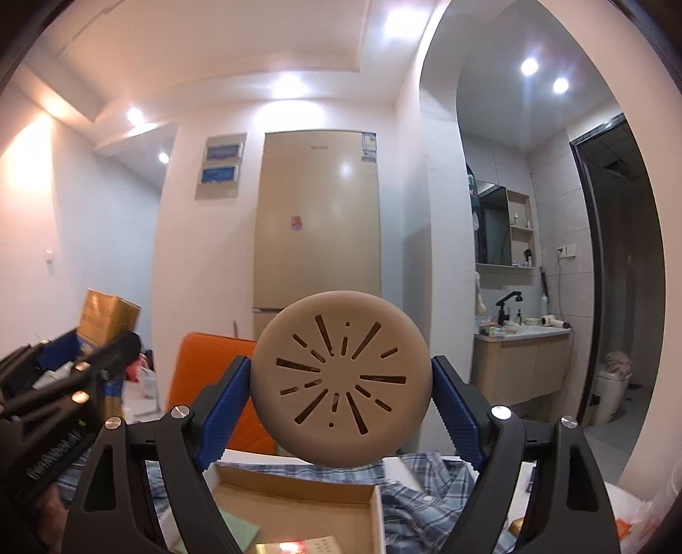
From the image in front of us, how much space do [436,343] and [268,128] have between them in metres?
1.71

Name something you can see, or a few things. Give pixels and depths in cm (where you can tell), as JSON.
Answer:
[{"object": "blue plaid cloth", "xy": [426, 494], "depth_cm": 27.8}, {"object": "cardboard box", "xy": [299, 507], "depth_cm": 25.7}, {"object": "bathroom sink", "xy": [520, 337], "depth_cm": 112.2}, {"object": "beige fridge", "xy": [316, 222], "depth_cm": 102.9}, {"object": "cigarette pack", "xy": [107, 318]}]

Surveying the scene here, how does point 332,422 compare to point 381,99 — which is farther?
point 381,99

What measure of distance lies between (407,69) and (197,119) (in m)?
1.57

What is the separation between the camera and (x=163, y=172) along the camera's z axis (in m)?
2.35

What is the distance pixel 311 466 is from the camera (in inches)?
14.62

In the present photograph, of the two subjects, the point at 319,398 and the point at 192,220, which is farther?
the point at 192,220

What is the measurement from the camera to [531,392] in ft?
3.77

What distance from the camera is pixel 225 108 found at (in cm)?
152.0

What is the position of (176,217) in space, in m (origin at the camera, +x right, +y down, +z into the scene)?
(-1.112, -0.472, 1.479)

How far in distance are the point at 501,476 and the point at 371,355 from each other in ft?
0.22

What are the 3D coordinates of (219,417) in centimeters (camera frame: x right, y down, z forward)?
(-4.2, 4.5, 7.5)

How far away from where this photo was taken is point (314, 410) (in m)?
0.09

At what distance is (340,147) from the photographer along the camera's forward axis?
104.6cm

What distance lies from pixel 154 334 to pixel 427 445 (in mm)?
1820

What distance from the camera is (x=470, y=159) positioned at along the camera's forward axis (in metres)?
1.62

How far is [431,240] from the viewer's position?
44.98 inches
